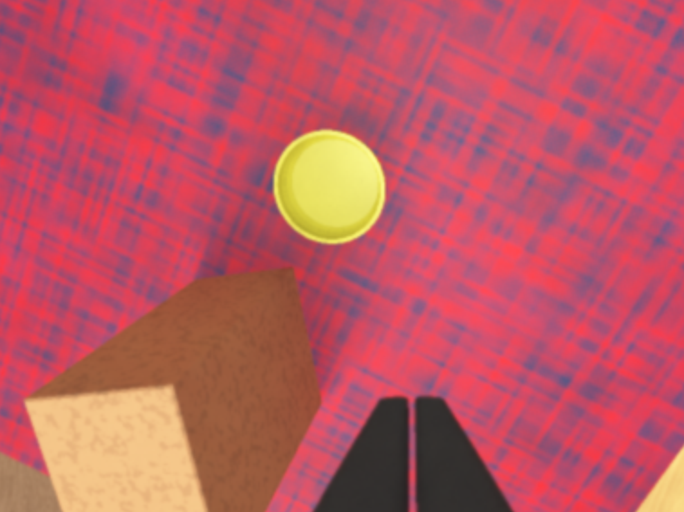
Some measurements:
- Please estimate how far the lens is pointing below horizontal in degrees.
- around 70 deg
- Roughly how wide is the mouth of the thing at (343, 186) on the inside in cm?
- around 5 centimeters
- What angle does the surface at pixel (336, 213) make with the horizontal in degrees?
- around 0 deg
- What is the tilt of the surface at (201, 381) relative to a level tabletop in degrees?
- around 90 deg
